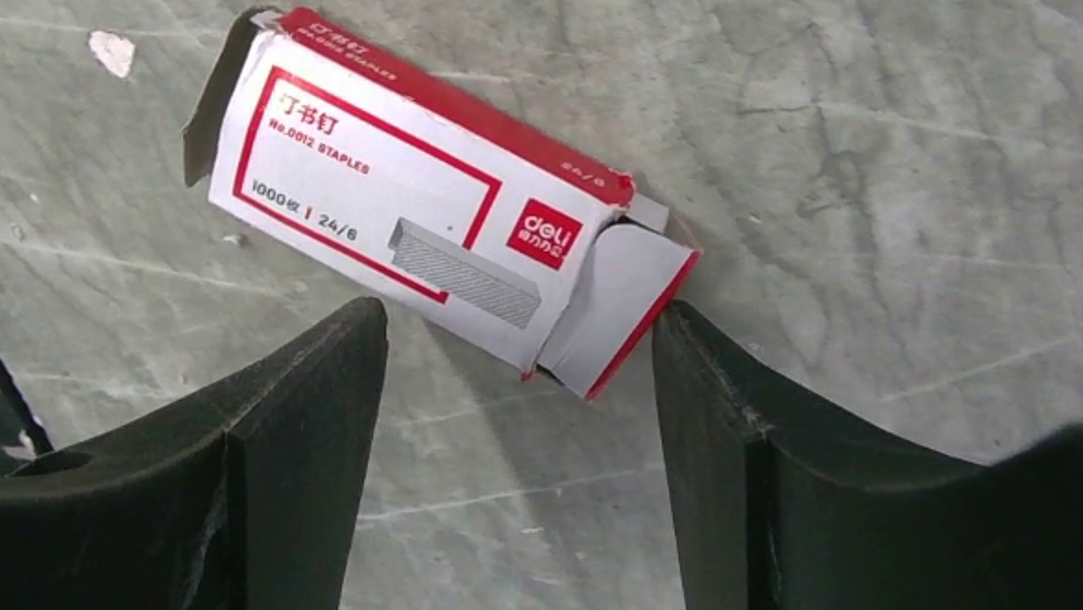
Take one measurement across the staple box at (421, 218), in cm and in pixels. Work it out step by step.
Physical size ≈ 3.9 cm
Endpoints: (380, 294), (486, 103)
Apparent size = √((486 − 380)² + (294 − 103)²) = 218 px
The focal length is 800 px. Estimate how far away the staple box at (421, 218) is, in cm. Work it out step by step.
Distance from the camera = focal length × physical size / apparent size = 800 × 3.9 / 218 = 14.3 cm
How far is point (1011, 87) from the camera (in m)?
0.125
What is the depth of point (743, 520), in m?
0.080
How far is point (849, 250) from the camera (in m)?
0.140
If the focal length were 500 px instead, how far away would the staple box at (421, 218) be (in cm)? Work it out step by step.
Distance from the camera = focal length × physical size / apparent size = 500 × 3.9 / 218 = 8.9 cm
